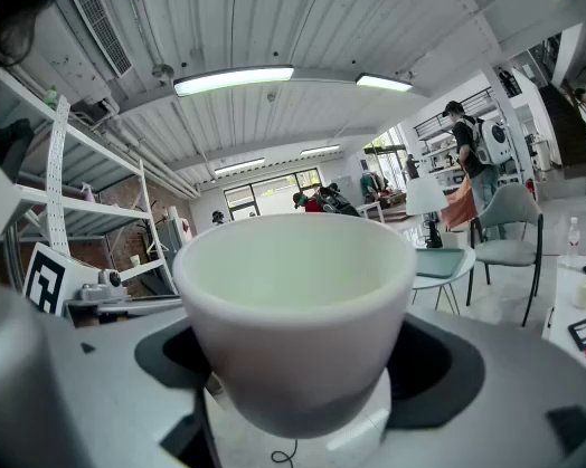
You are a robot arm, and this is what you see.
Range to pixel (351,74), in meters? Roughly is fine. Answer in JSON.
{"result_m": 1.8}
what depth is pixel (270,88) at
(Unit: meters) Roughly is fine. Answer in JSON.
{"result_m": 1.9}
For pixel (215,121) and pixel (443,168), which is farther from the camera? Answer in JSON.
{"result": "pixel (443,168)"}
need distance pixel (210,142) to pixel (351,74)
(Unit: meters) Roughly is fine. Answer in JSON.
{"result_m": 2.7}
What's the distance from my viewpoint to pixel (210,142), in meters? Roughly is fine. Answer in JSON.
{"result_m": 2.8}
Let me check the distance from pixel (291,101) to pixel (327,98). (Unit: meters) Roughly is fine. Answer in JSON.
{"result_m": 0.7}
